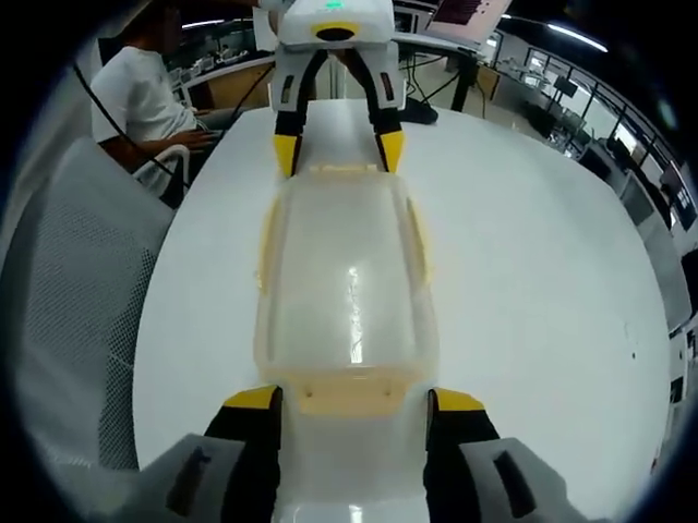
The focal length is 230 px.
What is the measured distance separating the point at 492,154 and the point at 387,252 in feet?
0.859

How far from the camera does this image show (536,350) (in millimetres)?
132

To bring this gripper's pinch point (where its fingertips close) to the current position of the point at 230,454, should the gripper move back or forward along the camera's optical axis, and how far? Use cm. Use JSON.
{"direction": "back", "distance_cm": 7.9}

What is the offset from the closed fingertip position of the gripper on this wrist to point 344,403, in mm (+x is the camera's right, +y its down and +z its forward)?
(-15, 15, -11)

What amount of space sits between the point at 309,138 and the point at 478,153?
0.755 ft

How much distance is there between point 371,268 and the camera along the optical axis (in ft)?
0.526

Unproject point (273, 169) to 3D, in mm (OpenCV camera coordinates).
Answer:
(-81, -117, 214)

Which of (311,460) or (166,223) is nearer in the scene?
(311,460)

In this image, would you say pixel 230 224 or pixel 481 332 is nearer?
pixel 481 332

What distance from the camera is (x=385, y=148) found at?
0.175 m

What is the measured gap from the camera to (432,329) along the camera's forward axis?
0.463 ft

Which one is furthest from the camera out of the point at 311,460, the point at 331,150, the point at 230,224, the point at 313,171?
the point at 331,150

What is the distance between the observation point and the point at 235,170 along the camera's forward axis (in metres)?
0.217

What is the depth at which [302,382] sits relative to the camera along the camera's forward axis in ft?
0.399

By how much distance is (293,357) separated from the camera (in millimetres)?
131

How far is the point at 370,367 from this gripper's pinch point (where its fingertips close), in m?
0.003

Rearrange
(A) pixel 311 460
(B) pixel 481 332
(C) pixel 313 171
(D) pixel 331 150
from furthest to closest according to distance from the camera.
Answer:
1. (D) pixel 331 150
2. (C) pixel 313 171
3. (B) pixel 481 332
4. (A) pixel 311 460

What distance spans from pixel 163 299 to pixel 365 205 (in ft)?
0.632

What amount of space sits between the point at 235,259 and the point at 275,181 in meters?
0.093

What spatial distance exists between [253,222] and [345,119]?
0.219 meters

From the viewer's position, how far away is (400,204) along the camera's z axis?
19.0cm

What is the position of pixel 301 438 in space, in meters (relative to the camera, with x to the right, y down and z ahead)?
(-0.028, 0.093, 0.109)

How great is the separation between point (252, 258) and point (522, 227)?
0.261 metres

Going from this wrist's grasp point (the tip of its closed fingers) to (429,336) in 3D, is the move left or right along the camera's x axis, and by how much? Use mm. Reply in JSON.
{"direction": "right", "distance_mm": 40}

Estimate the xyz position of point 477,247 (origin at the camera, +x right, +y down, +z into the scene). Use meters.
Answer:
(0.107, -0.027, 0.172)

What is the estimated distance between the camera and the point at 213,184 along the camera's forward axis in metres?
0.207

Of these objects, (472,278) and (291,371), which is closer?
(291,371)
